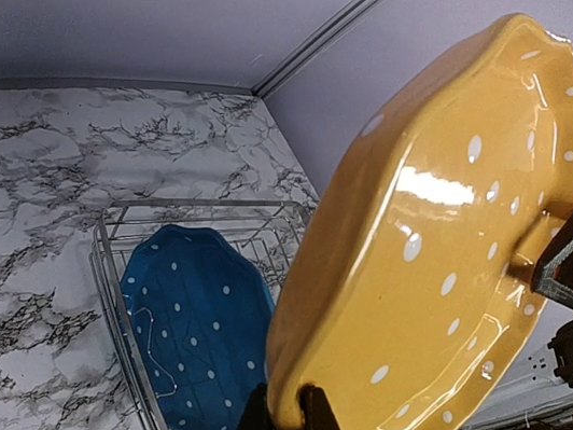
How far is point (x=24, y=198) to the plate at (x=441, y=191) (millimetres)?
The distance is about 412 mm.
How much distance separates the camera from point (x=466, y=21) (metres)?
The depth is 0.596 m.
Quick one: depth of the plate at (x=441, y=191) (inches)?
Estimated at 4.1 in.
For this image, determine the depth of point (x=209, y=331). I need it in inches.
Approximately 11.6 in.
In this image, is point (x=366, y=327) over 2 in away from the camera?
Yes
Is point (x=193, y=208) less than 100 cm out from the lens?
Yes
